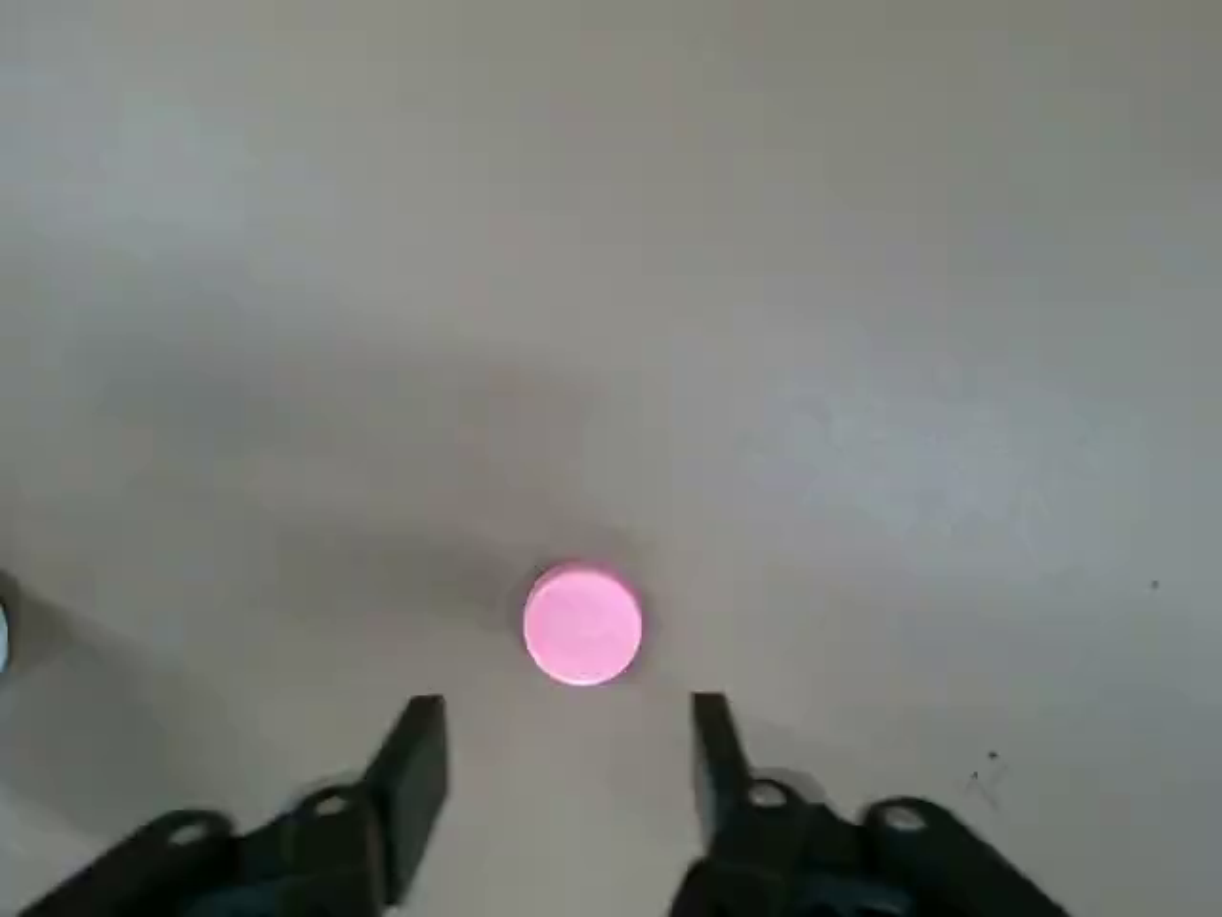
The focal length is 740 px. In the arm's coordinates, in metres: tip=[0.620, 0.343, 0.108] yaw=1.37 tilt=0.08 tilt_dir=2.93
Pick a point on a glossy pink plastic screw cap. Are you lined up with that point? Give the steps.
Glossy pink plastic screw cap: at (583, 612)
Spot straight below the gripper: (588, 618)
Offset right in the picture ≈ -0.002 m
Offset up in the picture ≈ 0.003 m
Picture right, in the arm's axes = (cos(yaw), sin(yaw)) = (cos(1.37), sin(1.37)) = (0.199, 0.980)
Picture up, in the arm's axes = (-sin(yaw), cos(yaw)) = (-0.980, 0.199)
Move = offset right × picture right + offset up × picture up = -0.002 × (0.199, 0.980) + 0.003 × (-0.980, 0.199) = (-0.003, -0.001) m
Goal = tip + move = (0.620, 0.343) + (-0.003, -0.001) = (0.617, 0.342) m
Distance to move = √((-0.003)² + (-0.001)²) = 0.003 m
Lined up (within 0.02 m)? 0.003 < 0.02, so yes
